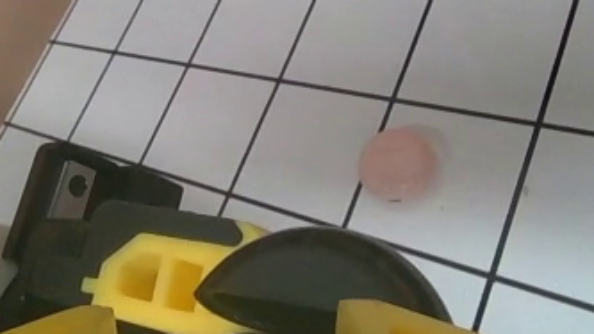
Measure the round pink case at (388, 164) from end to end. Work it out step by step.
Physical size ≈ 5.0 cm
Edges: (359, 164), (437, 164)
Apparent size = 437 - 359 = 78 px
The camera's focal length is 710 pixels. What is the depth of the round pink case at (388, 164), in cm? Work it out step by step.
Distance from the camera = focal length * physical size / apparent size = 710 * 5.0 / 78 = 45.5 cm
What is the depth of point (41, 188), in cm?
19.1
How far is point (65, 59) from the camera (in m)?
0.735
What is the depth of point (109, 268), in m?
0.159
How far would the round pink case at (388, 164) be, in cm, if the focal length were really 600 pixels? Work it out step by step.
Distance from the camera = focal length * physical size / apparent size = 600 * 5.0 / 78 = 38.5 cm
